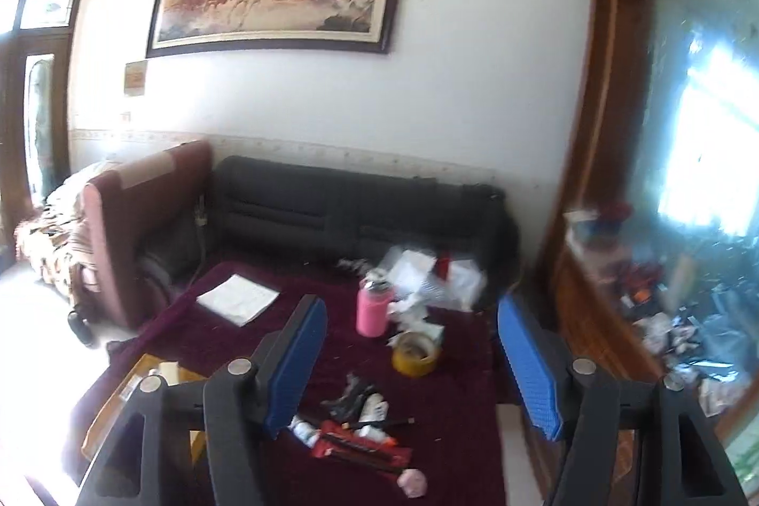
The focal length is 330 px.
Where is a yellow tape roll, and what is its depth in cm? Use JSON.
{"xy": [414, 354], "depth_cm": 73.7}
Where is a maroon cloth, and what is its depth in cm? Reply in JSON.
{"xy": [454, 498], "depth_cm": 42.8}
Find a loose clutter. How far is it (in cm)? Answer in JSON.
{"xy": [364, 434], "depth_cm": 51.9}
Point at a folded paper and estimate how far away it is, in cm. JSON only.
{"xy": [238, 298], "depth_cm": 84.2}
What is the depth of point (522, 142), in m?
1.83
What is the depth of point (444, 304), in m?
1.46
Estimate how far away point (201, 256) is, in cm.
150.1
